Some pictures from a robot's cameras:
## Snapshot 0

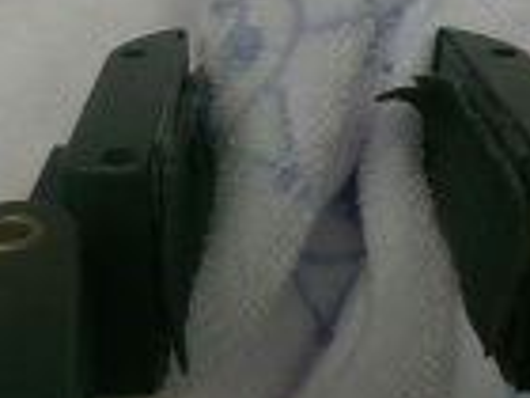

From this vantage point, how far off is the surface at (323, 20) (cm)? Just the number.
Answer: 10.2
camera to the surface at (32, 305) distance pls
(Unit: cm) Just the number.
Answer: 6.4
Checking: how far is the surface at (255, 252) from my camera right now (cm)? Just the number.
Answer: 9.6
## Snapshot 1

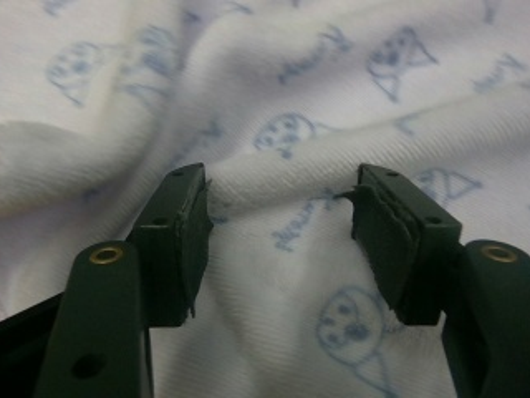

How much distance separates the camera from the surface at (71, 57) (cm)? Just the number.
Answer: 12.7
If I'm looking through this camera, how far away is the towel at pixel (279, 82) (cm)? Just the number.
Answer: 12.5
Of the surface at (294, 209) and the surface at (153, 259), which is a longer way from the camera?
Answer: surface at (294, 209)
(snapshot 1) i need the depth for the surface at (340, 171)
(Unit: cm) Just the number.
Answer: 10.9
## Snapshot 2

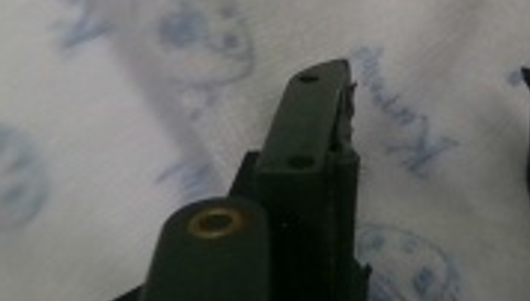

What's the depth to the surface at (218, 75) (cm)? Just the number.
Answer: 12.3
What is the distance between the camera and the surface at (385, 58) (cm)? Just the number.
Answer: 12.4
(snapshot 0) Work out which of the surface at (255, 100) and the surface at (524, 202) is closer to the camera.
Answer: surface at (524, 202)
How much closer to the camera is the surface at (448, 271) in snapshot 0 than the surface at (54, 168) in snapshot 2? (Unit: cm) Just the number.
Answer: 2.3
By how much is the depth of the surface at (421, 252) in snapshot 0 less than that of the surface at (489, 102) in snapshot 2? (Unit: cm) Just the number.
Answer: 2.2
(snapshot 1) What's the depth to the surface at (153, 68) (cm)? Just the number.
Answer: 11.3
